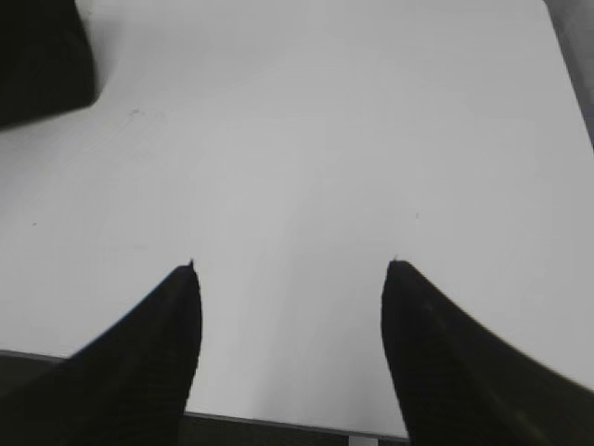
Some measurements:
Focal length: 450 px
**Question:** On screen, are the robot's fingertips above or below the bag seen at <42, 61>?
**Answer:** below

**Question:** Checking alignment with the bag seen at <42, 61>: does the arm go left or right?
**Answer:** left

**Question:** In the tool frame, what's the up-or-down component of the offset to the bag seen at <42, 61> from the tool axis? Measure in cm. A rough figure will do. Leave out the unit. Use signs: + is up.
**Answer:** 2

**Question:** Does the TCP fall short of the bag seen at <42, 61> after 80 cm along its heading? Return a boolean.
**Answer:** false

